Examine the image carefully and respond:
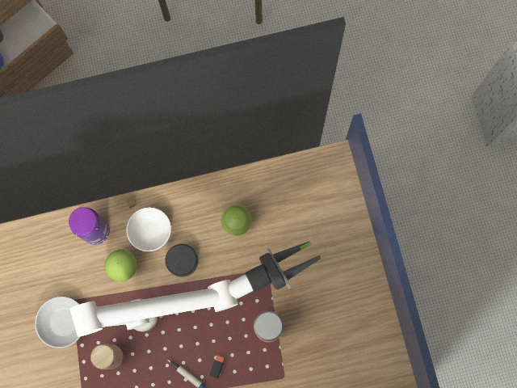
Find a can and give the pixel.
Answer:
[268,326]

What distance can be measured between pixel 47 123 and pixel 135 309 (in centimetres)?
60.1

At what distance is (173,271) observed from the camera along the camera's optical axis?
6.678ft

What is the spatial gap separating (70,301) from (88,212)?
256mm

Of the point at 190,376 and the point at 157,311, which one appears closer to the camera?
the point at 157,311

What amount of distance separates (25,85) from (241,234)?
1.477 meters

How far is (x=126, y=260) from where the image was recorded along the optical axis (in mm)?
2006

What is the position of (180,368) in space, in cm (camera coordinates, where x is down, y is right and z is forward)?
(44.6, -20.0, 200.1)

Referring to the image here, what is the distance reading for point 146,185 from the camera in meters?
2.882

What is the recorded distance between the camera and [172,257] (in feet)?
6.703

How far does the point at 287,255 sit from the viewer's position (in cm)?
189.7

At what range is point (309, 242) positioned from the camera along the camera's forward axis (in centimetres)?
189.8

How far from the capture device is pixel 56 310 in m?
2.048

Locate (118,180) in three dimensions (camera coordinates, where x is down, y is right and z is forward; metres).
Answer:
(-0.047, -0.489, 2.727)

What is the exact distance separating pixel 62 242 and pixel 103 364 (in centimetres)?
37.0

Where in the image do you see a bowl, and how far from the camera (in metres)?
(56, 322), 2.043 metres

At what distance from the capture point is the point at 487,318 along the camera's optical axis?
295.0cm

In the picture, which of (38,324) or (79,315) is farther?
(38,324)

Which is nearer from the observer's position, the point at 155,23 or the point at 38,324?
the point at 38,324
